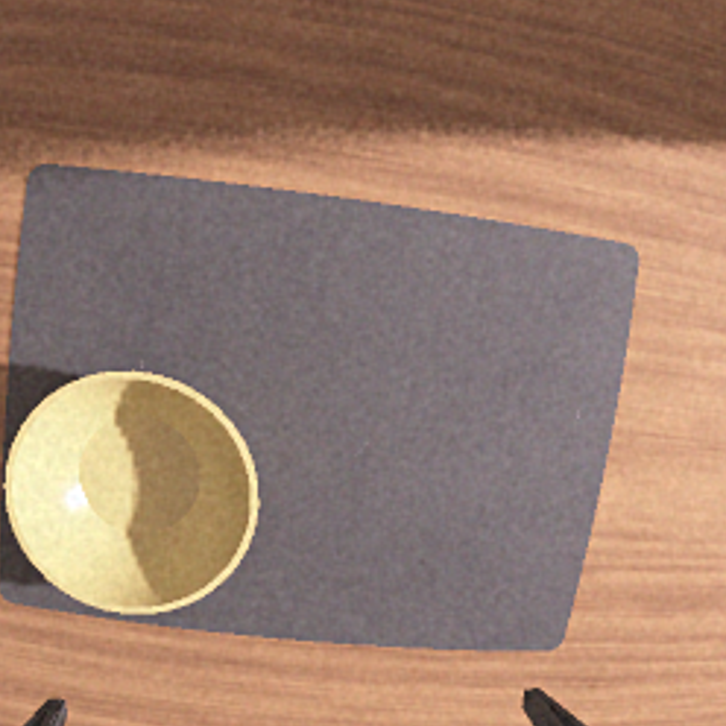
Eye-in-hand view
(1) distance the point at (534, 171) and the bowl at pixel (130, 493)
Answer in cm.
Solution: Around 23.1 cm
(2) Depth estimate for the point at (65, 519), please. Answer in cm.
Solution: Around 32.2 cm
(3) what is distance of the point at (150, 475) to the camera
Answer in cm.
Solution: Around 33.4 cm
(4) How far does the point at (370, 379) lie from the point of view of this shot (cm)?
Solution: Around 34.7 cm
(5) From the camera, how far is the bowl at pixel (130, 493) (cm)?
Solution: Around 33.4 cm
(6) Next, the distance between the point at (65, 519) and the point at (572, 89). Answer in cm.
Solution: Around 30.0 cm
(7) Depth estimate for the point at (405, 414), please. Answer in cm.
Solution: Around 35.1 cm
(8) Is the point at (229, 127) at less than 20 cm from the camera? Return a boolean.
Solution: False
